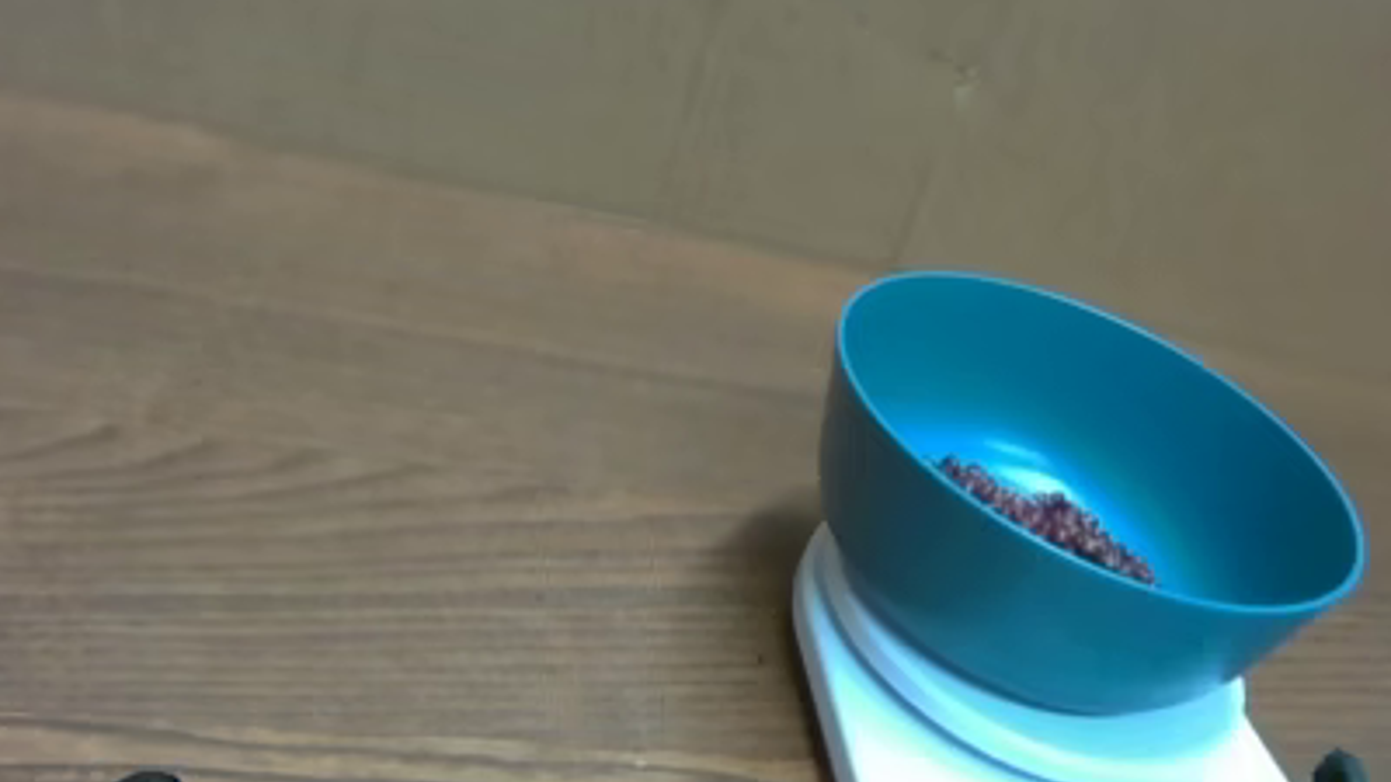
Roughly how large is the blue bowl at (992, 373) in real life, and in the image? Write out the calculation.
Physical size ≈ 13.6 cm
Edge pixels: (828, 390), (1298, 625)
Size in pixels = √((1298 − 828)² + (625 − 390)²) = 525 px
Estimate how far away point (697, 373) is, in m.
0.50
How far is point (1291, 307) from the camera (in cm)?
75.5
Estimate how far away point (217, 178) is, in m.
0.52
